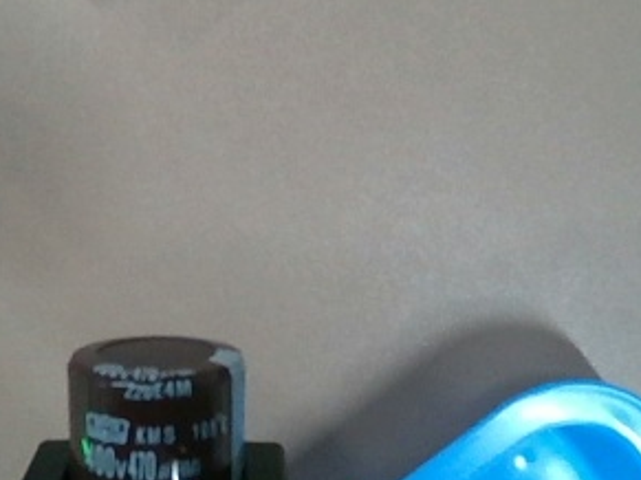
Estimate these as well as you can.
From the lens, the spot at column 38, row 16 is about 24.1 centimetres away.
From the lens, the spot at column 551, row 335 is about 29.3 centimetres away.
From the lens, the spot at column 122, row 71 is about 24.9 centimetres away.
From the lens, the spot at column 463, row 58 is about 26.8 centimetres away.
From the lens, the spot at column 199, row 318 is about 27.0 centimetres away.
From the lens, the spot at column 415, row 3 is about 26.2 centimetres away.
